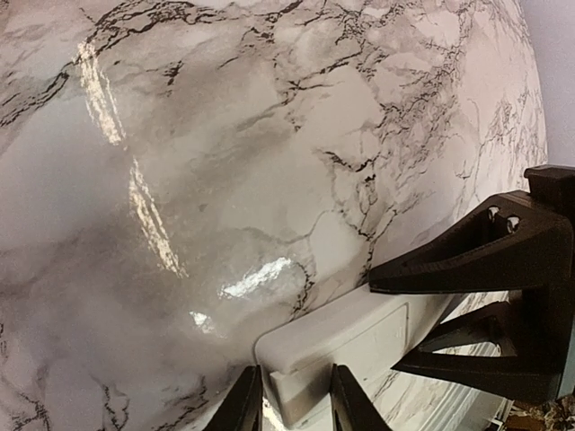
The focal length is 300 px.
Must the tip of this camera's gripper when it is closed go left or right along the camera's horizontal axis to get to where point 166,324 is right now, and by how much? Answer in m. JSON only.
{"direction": "left", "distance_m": 0.038}

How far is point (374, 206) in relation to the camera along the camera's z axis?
0.411ft

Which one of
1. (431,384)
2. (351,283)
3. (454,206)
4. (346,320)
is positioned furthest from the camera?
(431,384)

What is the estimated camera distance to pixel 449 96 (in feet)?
0.525

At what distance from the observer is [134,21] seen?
62mm

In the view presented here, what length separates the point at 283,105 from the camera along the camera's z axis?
94 millimetres

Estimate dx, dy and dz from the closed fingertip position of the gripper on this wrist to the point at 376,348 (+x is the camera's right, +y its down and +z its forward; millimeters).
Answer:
(31, -5, 12)

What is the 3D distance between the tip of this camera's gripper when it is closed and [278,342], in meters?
0.015

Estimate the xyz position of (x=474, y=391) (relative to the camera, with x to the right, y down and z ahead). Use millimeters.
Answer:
(234, 219, 301)

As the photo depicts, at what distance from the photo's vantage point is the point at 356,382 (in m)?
0.078

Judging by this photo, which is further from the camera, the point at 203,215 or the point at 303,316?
the point at 303,316

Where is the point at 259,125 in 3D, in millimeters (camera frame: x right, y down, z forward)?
(-10, -30, 90)

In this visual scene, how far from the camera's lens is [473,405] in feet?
1.054

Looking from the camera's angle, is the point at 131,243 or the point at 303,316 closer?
the point at 131,243

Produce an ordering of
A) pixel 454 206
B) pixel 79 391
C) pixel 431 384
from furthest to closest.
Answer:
1. pixel 431 384
2. pixel 454 206
3. pixel 79 391

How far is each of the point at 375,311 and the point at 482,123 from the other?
0.609 ft

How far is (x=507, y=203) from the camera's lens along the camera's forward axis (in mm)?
113

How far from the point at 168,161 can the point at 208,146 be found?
0.012 m

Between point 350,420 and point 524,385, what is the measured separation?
0.087 meters

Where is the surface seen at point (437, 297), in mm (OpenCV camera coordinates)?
(67, 35, 128)

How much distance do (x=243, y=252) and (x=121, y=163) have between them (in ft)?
0.145

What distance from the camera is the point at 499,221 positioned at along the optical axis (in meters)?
0.111

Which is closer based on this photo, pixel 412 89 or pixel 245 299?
pixel 245 299

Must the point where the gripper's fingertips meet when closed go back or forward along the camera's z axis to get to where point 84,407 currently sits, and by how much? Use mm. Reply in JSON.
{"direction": "back", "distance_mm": 29}

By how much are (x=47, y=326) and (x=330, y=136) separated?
0.109m

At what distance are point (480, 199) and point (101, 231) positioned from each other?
0.236m

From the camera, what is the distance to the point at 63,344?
0.062 metres
